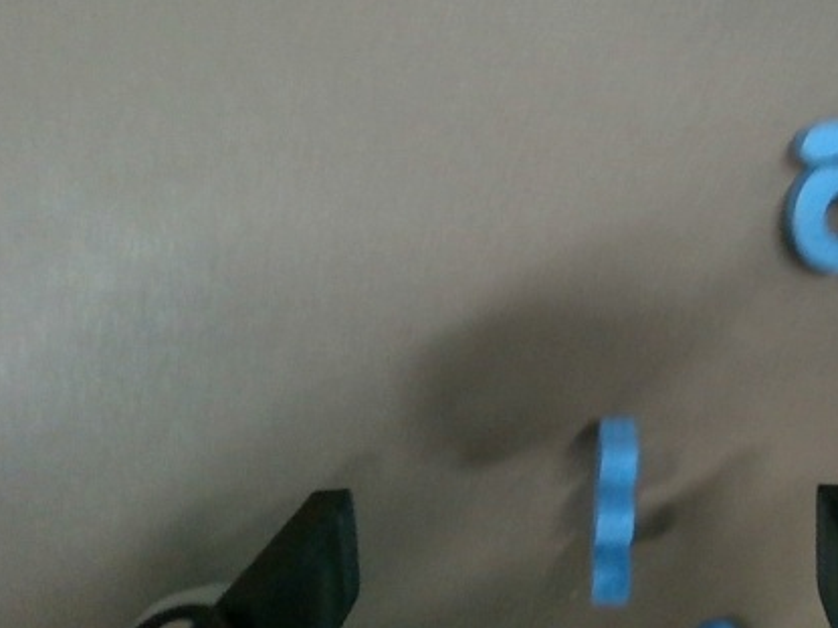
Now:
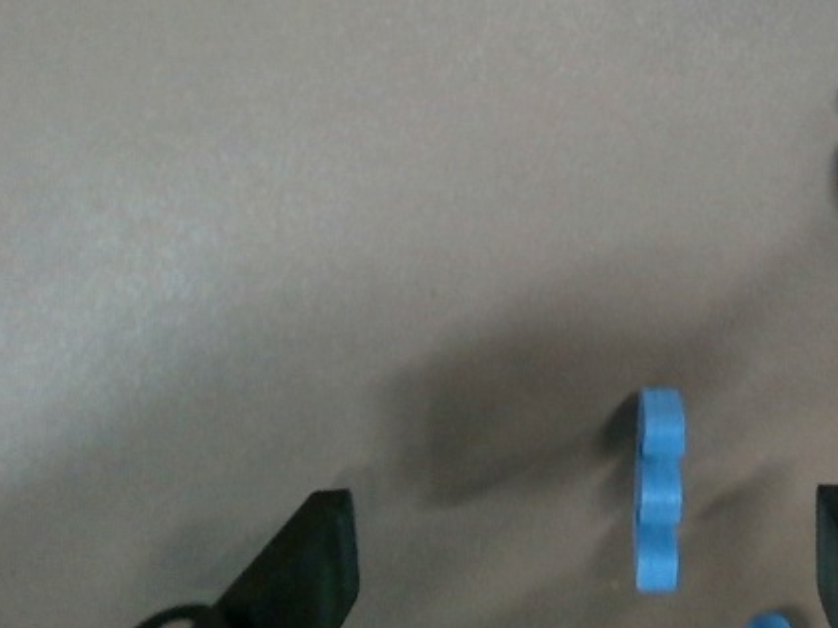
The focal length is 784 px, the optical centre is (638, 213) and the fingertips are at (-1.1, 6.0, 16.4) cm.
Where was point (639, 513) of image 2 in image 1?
[595, 534]
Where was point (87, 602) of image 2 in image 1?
[90, 586]
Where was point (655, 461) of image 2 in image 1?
[610, 488]
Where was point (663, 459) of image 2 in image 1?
[617, 486]
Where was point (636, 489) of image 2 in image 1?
[593, 512]
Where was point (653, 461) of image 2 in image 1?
[608, 488]
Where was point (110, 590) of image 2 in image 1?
[113, 572]
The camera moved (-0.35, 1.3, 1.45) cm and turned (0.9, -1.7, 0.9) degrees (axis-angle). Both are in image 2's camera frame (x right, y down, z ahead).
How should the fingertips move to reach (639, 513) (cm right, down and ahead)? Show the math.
Same point in image 1: (595, 534)
Lens distortion: small
Without the rotation = (595, 534) rotated by (-0.9, 1.7, -0.9) degrees = (623, 549)
Parallax in y = 549 − 513 = 36 px
Pixels from centre = 549 − 213 = 336 px
Depth = (focal length × move down − pixels from centre × move ahead) ÷ parallax = (784 × 1.3 − 336 × 1.45) ÷ 36 = (1019.2 − 487.2) ÷ 36 = 532 ÷ 36 = 14.8 cm
Right of the camera = (x − centre x) × depth ÷ focal length = (639 − 638) × 14.8 ÷ 784 = 0.0 cm
Down from the camera = (y − centre y) × depth ÷ focal length = (513 − 213) × 14.8 ÷ 784 = 5.7 cm
From the fingertips = (right, down, depth) − fingertips = (0.0, 5.7, 14.8) − (-1.1, 6.0, 16.4) = (1.1, -0.3, -1.6) cm
Would closing now pinch that exact spot? yes
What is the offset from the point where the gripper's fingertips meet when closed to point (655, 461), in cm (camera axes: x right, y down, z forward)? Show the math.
Same point in image 1: (610, 488)
Lens distortion: small
Without the rotation = (610, 488) rotated by (-0.9, 1.7, -0.9) degrees = (638, 502)
Parallax in y = 502 − 461 = 41 px
Pixels from centre = 502 − 213 = 289 px
Depth = (focal length × move down − pixels from centre × move ahead) ÷ parallax = (784 × 1.3 − 289 × 1.45) ÷ 41 = (1019.2 − 419.05) ÷ 41 = 600.15 ÷ 41 = 14.6 cm
Right of the camera = (x − centre x) × depth ÷ focal length = (655 − 638) × 14.6 ÷ 784 = 0.3 cm
Down from the camera = (y − centre y) × depth ÷ focal length = (461 − 213) × 14.6 ÷ 784 = 4.6 cm
From the fingertips = (right, down, depth) − fingertips = (0.3, 4.6, 14.6) − (-1.1, 6.0, 16.4) = (1.4, -1.4, -1.8) cm
Would closing now pinch that exact spot? maybe
